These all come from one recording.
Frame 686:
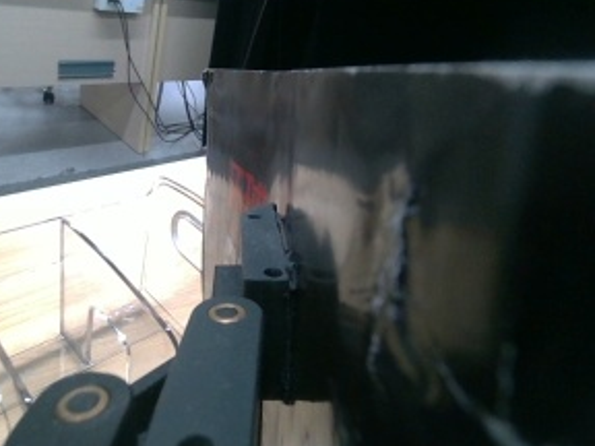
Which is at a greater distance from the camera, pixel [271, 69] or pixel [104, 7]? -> Pixel [271, 69]
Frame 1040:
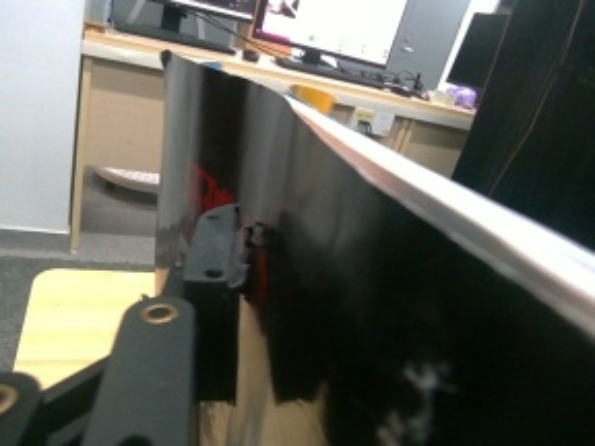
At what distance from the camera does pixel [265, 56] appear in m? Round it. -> About 1.8 m
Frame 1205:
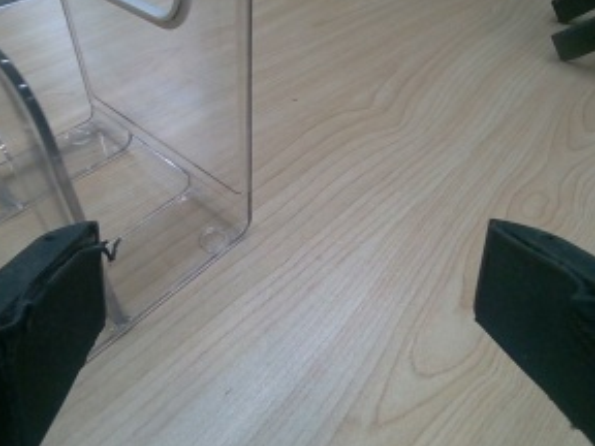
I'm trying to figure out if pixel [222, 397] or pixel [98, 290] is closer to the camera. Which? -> Pixel [98, 290]
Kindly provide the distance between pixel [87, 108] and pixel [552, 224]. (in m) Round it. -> About 0.3 m
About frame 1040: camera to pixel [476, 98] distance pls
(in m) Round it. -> About 2.0 m
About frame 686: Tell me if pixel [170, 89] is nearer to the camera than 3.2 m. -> Yes
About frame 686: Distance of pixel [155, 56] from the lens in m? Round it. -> About 1.7 m
